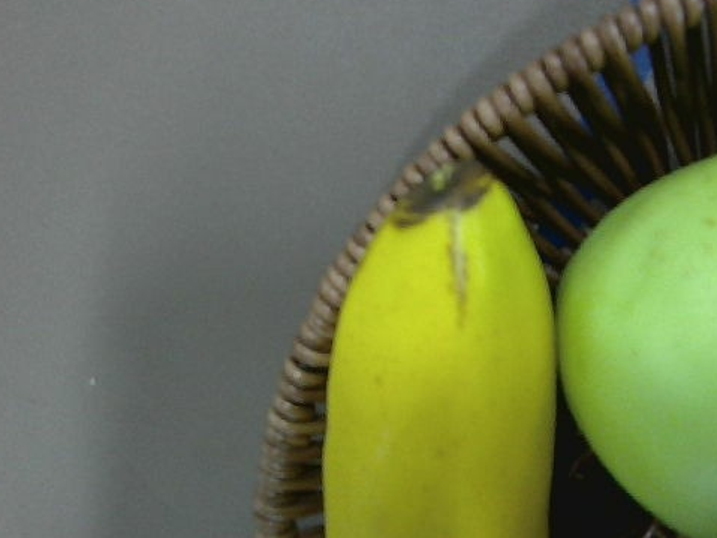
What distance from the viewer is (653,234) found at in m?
0.094

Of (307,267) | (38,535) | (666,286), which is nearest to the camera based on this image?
(666,286)

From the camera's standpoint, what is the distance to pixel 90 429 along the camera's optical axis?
0.665ft

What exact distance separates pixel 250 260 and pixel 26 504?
4.31 inches

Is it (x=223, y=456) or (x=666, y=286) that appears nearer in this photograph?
(x=666, y=286)

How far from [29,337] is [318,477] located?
0.350 ft

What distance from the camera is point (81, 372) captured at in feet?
0.652

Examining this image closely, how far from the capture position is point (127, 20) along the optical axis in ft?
0.563

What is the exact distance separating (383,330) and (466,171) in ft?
0.088

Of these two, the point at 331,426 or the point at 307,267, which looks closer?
the point at 331,426

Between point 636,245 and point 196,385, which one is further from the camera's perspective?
point 196,385

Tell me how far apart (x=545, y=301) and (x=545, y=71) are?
39 millimetres

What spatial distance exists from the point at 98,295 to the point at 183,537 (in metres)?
0.074

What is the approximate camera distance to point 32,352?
7.92 inches

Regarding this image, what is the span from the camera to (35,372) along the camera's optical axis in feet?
0.664

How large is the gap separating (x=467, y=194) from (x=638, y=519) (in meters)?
0.087

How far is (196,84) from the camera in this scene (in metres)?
0.171

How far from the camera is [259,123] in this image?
17.0 cm

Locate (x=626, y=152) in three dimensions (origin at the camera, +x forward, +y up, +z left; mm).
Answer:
(128, 22, -51)

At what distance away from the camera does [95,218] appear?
18.6cm

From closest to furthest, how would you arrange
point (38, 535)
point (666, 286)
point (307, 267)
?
1. point (666, 286)
2. point (307, 267)
3. point (38, 535)

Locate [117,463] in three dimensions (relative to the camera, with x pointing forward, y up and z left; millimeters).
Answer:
(203, -56, 69)

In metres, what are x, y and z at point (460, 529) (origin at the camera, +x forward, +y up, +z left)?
(0.099, -0.037, -0.015)
